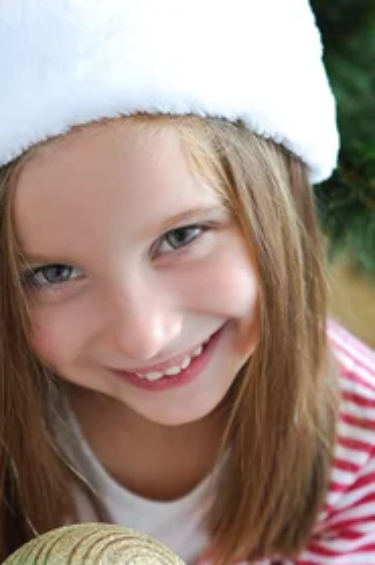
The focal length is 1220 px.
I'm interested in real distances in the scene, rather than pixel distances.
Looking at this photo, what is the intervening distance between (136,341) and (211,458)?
0.66ft

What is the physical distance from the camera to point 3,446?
75 centimetres

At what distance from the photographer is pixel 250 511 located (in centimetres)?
77

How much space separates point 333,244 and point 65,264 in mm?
300

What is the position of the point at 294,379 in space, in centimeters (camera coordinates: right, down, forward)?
(7, 6, 75)

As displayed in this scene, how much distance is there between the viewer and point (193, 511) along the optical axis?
80 cm

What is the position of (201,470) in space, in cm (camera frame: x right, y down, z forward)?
(1, 13, 82)

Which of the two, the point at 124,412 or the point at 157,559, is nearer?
the point at 157,559

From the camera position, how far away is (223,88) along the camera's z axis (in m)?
0.62

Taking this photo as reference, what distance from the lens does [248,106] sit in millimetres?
635

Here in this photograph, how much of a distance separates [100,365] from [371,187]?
0.80ft

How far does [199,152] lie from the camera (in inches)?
24.9

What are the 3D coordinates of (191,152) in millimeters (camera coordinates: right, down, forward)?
(2, -67, 628)

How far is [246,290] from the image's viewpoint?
68cm

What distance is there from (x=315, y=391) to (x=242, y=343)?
8 centimetres

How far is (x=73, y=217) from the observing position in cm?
61

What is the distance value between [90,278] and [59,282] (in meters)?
0.02

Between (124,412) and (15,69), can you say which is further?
(124,412)

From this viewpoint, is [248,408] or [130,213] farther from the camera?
[248,408]

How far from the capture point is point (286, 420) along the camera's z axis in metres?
0.76

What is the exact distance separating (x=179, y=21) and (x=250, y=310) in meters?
0.17
